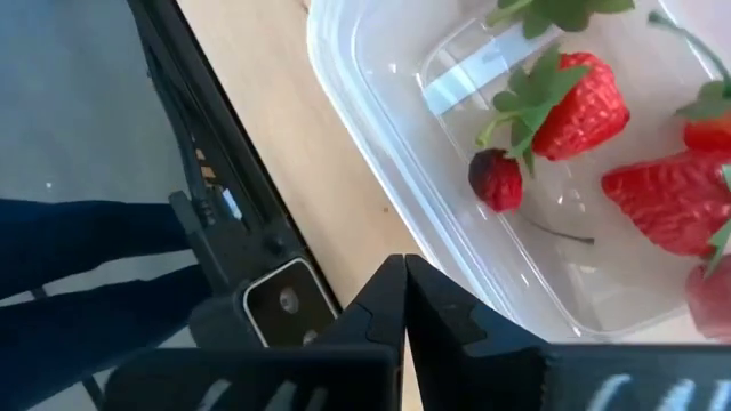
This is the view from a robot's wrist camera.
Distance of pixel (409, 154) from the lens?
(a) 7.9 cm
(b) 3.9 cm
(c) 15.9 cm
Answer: (c)
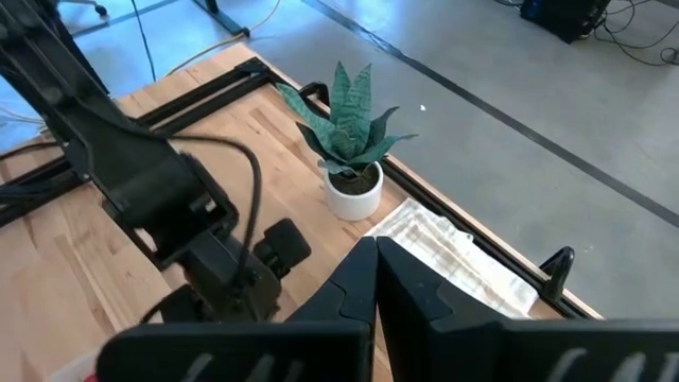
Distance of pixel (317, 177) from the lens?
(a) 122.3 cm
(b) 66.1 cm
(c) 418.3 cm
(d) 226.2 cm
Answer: (b)
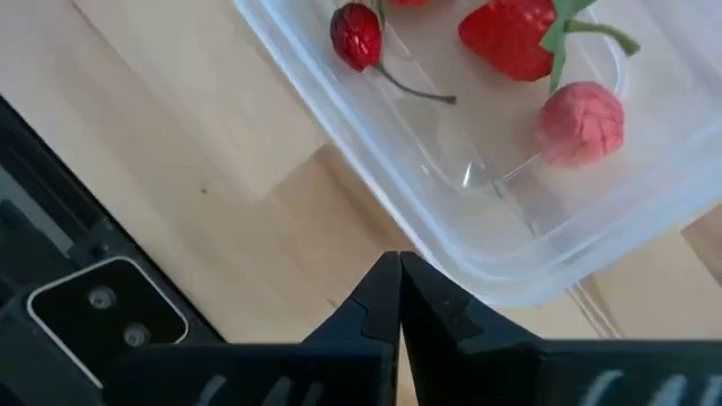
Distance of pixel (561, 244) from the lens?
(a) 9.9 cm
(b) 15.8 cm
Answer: (b)
